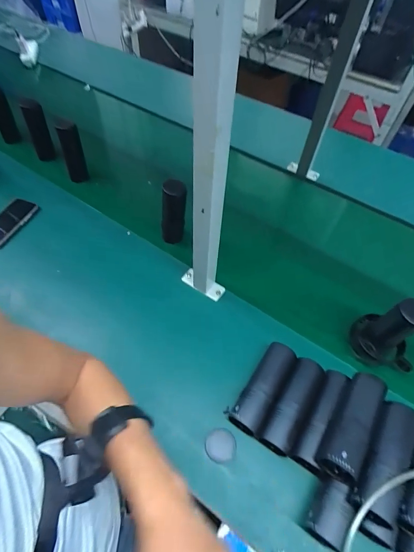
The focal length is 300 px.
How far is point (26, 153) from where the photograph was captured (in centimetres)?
104.1

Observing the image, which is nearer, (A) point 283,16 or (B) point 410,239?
(B) point 410,239

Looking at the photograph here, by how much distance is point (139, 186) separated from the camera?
91.6 centimetres

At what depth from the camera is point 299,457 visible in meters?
0.472

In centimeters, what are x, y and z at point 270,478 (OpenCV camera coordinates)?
(10.4, 33.2, 49.4)

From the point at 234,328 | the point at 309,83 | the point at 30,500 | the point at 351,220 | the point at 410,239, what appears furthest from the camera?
the point at 309,83

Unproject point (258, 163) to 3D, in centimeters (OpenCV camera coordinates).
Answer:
(17.1, -37.3, 100.4)

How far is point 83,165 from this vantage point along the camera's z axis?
2.933 ft

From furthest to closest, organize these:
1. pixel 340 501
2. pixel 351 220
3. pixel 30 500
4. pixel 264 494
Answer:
pixel 351 220 > pixel 264 494 > pixel 340 501 > pixel 30 500

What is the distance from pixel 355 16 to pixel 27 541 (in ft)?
3.312

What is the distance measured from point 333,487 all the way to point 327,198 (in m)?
0.845

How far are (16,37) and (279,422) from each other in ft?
6.058

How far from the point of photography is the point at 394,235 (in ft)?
3.021

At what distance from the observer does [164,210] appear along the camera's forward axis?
2.308 feet

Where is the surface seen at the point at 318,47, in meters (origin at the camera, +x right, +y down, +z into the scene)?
(0.599, -1.233, 1.625)

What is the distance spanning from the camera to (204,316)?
0.702m

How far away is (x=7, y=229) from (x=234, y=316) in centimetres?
64.4

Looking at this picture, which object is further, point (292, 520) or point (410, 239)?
point (410, 239)

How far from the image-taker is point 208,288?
0.665 m

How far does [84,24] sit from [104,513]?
276.0cm

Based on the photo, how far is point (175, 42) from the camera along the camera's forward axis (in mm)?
1953

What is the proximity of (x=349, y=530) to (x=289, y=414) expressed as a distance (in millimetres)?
156

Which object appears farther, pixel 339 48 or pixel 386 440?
pixel 339 48
